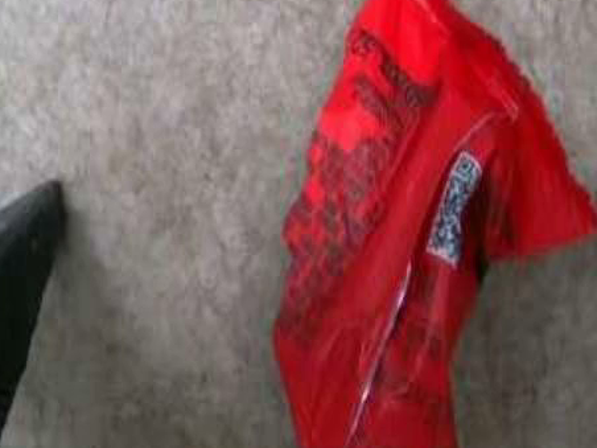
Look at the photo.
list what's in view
red plastic wrapper, dark pointed gripper tip, grey surface
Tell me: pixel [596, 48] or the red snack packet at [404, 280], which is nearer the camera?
The red snack packet at [404, 280] is nearer.
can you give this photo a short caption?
a crumpled red wrapper lies on a mottled grey surface.
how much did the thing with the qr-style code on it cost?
i can't tell what it cost from the photo.
